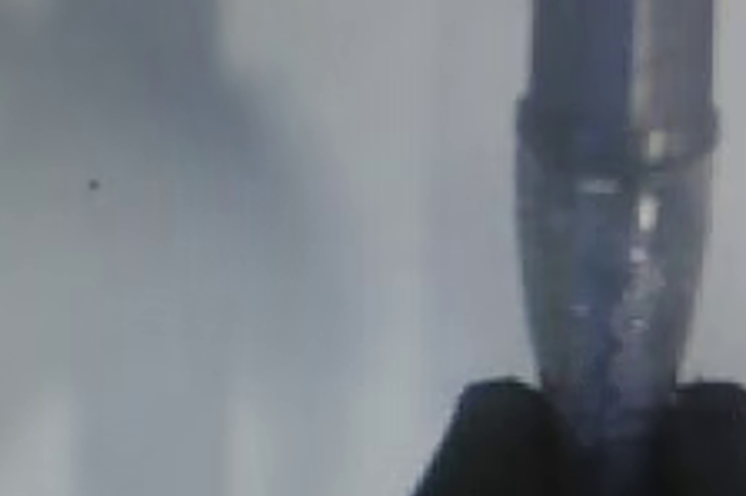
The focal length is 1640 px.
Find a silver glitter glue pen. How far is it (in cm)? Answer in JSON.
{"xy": [617, 118], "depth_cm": 10.9}
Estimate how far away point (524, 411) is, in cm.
11.4
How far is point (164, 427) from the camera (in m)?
0.174
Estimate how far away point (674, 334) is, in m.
0.112
